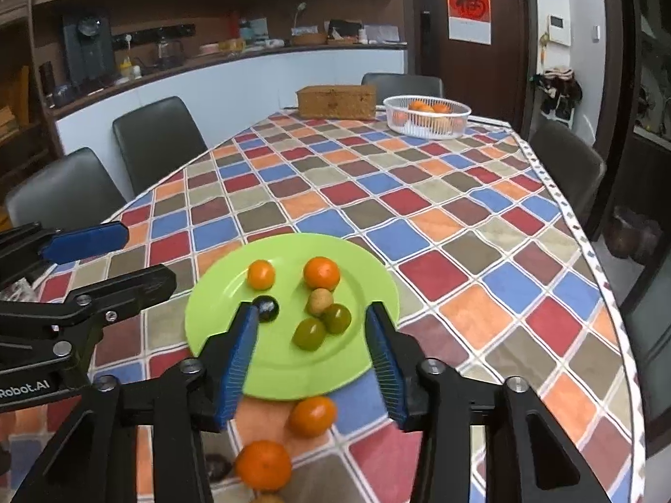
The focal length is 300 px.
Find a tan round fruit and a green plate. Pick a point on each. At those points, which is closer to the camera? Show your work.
Tan round fruit: at (321, 298), depth ≈ 28.7 cm
Green plate: at (283, 372), depth ≈ 23.5 cm
Compare the depths: 23.5 < 28.7
Closer: green plate
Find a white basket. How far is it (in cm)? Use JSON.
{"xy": [421, 125], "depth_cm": 73.7}
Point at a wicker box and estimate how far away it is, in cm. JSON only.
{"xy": [319, 101], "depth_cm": 91.2}
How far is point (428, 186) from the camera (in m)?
0.509
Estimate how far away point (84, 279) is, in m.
0.366
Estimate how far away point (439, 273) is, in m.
0.333
